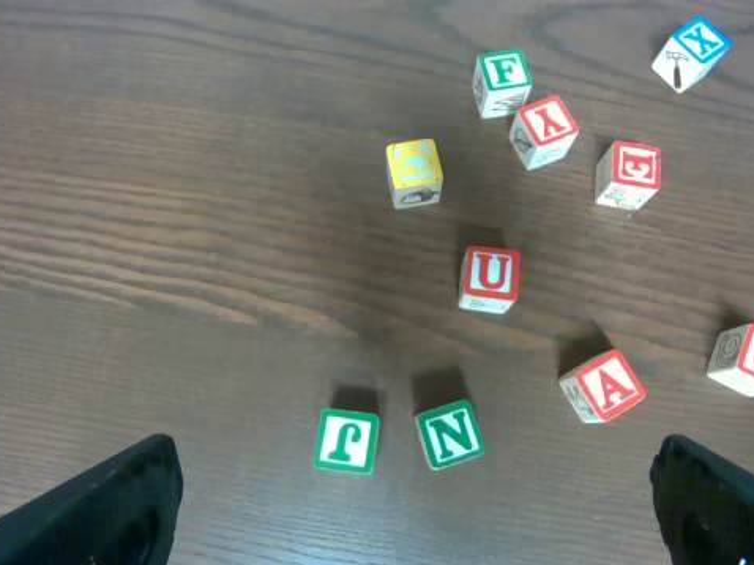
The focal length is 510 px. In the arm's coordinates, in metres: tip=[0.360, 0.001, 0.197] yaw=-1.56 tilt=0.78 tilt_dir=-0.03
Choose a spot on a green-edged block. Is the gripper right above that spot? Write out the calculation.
Green-edged block: at (448, 425)
Spot straight below the gripper: (391, 458)
Gap right in the picture ≈ 0.029 m
Gap up in the picture ≈ 0.017 m
Picture right, in the arm's axes = (cos(yaw), sin(yaw)) = (cos(-1.56), sin(-1.56)) = (0.011, -1.000)
Picture up, in the arm's axes = (-sin(yaw), cos(yaw)) = (1.000, 0.011)
Move = gap right × picture right + gap up × picture up = 0.029 × (0.011, -1.000) + 0.017 × (1.000, 0.011) = (0.017, -0.029) m
Target = tip + move = (0.360, 0.001) + (0.017, -0.029) = (0.377, -0.028) m
Distance to move = √(0.017² + (-0.029)²) = 0.034 m
Lined up (within 0.02 m)? 0.034 ≥ 0.02, so no
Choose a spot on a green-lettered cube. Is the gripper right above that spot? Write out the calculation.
Green-lettered cube: at (500, 81)
Spot straight below the gripper: (391, 458)
Gap right in the picture ≈ 0.064 m
Gap up in the picture ≈ 0.231 m
Picture right, in the arm's axes = (cos(yaw), sin(yaw)) = (cos(-1.56), sin(-1.56)) = (0.011, -1.000)
Picture up, in the arm's axes = (-sin(yaw), cos(yaw)) = (1.000, 0.011)
Move = gap right × picture right + gap up × picture up = 0.064 × (0.011, -1.000) + 0.231 × (1.000, 0.011) = (0.232, -0.061) m
Target = tip + move = (0.360, 0.001) + (0.232, -0.061) = (0.592, -0.060) m
Distance to move = √(0.232² + (-0.061)²) = 0.240 m
Lined up (within 0.02 m)? 0.240 ≥ 0.02, so no
